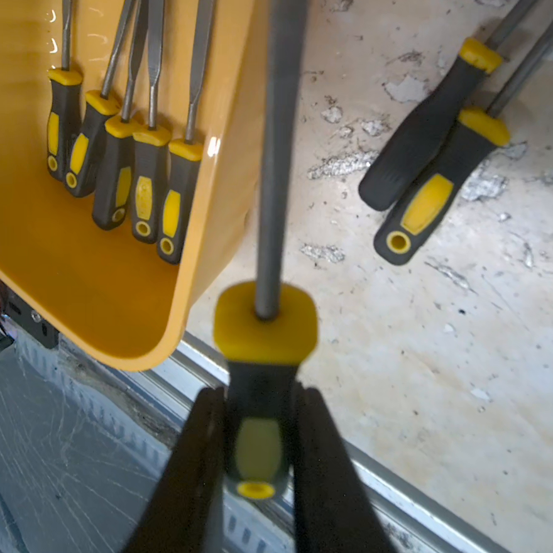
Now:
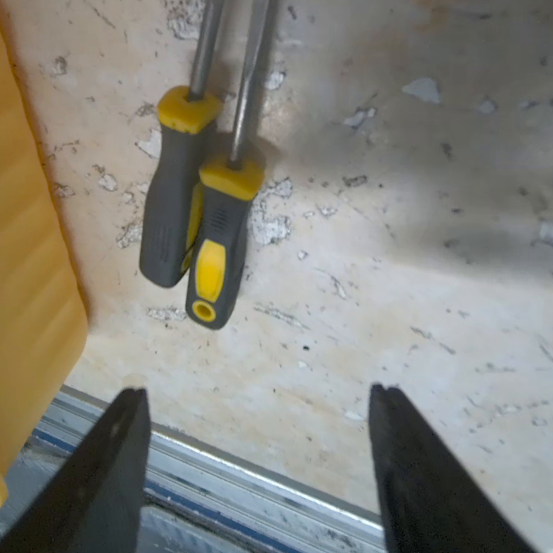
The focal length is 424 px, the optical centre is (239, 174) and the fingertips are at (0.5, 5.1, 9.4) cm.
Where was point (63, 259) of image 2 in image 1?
[257, 172]
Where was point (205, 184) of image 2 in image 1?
[462, 123]
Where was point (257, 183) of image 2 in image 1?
[508, 135]
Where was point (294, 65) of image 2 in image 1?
out of view
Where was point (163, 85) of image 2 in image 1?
[443, 38]
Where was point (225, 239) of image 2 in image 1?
[457, 177]
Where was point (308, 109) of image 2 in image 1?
out of view
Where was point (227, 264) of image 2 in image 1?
[447, 201]
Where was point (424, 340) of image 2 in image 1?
out of view
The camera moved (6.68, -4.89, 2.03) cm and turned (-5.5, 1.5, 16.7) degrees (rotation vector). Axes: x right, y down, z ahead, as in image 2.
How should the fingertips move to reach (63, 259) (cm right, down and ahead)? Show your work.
In image 1: (257, 172)
Lens distortion: small
With the camera's turn undone = (257, 172) rotated by (5.5, -1.5, -16.7) degrees = (239, 128)
Parallax in x = 239 - 63 = 176 px
Pixels from centre = 239 - 239 = 0 px
Depth = (focal length * move right - pixels from centre * move ahead) / parallax = (424 * 6.68 - 0 * 2.03) / 176 = (2832.32 - 0) / 176 = 2832.32 / 176 = 16.1 cm
Right of the camera ~ -6.7 cm
Down from the camera ~ 3.0 cm
Offset = (right, down, depth) - fingertips = (-6.7, 3.0, 16.1) - (0.5, 5.1, 9.4) = (-7.2, -2.1, 6.7) cm
Between the fingers? no
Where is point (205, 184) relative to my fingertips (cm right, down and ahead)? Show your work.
In image 1: (462, 123)
Lens distortion: small
With the camera's turn undone = (462, 123) rotated by (5.5, -1.5, -16.7) degrees = (423, 21)
Parallax in x = 423 - 205 = 218 px
Pixels from centre = 423 - 239 = 184 px
Depth = (focal length * move right - pixels from centre * move ahead) / parallax = (424 * 6.68 - 184 * 2.03) / 218 = (2832.32 - 373.52) / 218 = 2458.8 / 218 = 11.3 cm
Right of the camera = (x - centre x) * depth / focal length = (205 - 239) * 11.3 / 424 = -0.9 cm
Down from the camera = (y - centre y) * depth / focal length = (184 - 174) * 11.3 / 424 = 0.3 cm
Offset = (right, down, depth) - fingertips = (-0.9, 0.3, 11.3) - (0.5, 5.1, 9.4) = (-1.4, -4.8, 1.9) cm
Between the fingers? no
